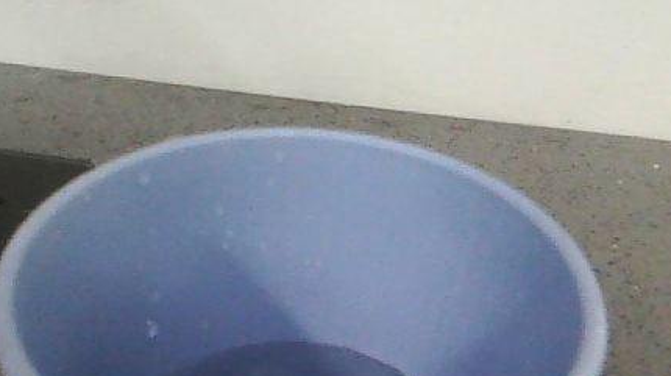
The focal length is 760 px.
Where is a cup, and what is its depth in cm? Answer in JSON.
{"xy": [203, 247], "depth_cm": 12.3}
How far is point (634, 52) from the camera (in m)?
0.379
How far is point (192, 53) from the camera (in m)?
0.404
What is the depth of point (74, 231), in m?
0.102
